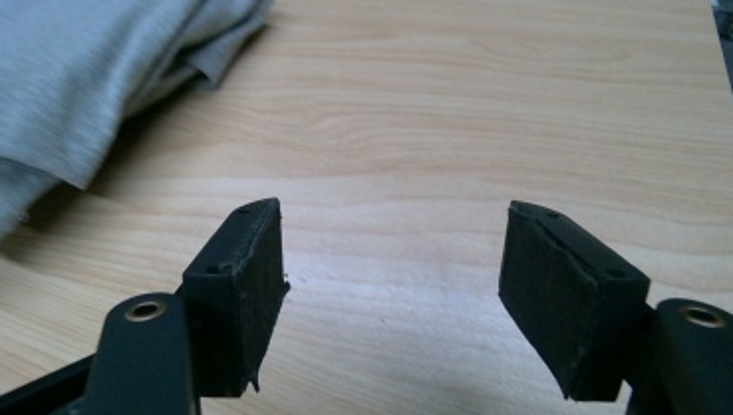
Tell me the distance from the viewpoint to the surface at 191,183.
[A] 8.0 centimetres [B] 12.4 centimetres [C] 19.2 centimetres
C
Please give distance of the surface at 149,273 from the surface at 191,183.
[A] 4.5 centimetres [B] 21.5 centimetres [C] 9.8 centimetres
A
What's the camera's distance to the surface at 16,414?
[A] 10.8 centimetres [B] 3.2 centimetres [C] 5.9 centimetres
C
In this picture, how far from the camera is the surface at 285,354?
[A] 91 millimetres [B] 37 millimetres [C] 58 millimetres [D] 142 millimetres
D
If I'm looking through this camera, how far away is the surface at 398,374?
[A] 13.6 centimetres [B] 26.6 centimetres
A
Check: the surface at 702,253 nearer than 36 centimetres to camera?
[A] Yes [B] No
A
